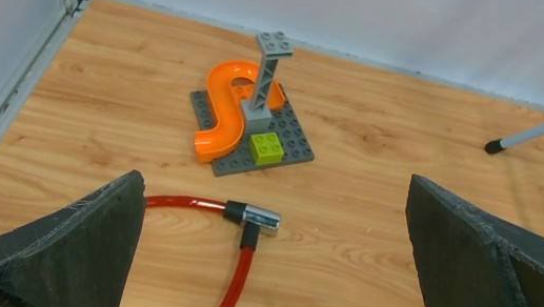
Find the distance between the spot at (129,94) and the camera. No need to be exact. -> 57 centimetres
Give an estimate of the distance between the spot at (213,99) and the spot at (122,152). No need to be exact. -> 13 centimetres
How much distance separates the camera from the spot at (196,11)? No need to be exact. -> 71 centimetres
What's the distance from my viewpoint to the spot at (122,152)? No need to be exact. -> 52 centimetres
